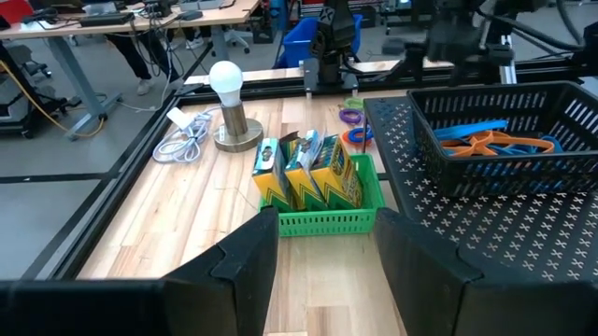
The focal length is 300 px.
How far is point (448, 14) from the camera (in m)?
0.407
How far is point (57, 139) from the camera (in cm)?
233.4
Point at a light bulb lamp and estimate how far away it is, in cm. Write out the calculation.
Pixel: (237, 134)
Edge pixels: (233, 63), (239, 151)
Size in the image = √((239 − 233)² + (151 − 63)²) = 88 px
Actual size ≈ 15.6 cm
Distance from the camera = focal length × actual size / size in the image = 300 × 15.6 / 88 = 53.2 cm
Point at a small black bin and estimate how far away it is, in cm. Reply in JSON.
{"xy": [547, 108], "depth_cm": 29.5}
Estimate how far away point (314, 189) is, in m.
0.375
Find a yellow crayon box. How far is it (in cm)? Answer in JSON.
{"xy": [334, 176], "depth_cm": 36.8}
